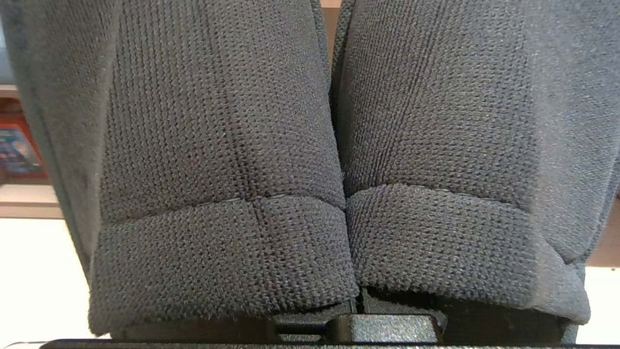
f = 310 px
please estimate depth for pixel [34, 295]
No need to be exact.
770 millimeters.

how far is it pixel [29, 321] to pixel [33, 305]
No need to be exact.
43 millimeters.

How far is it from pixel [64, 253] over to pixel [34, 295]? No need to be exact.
121 millimeters.

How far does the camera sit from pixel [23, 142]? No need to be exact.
890 millimeters.

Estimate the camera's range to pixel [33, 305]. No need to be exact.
751 millimeters.

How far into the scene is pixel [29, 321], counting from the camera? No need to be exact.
722 millimeters.

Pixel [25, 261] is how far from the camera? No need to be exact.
839 millimeters.

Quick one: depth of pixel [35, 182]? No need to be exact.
958 millimeters.

